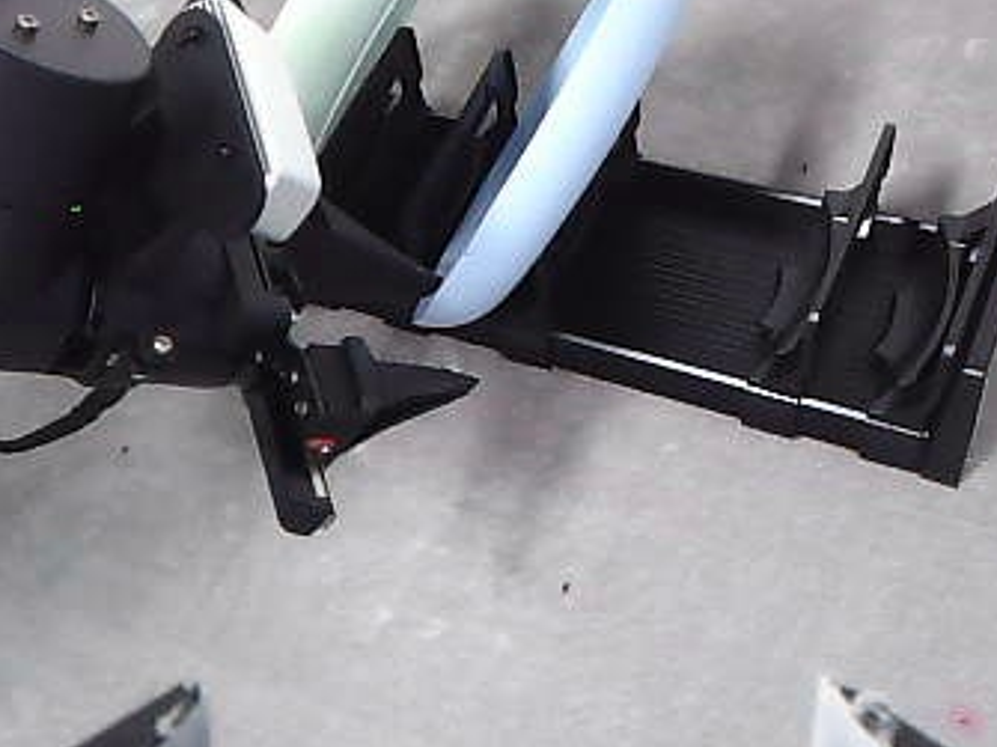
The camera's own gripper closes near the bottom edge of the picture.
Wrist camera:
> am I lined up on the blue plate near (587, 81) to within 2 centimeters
no
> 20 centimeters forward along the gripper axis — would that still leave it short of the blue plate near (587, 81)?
yes
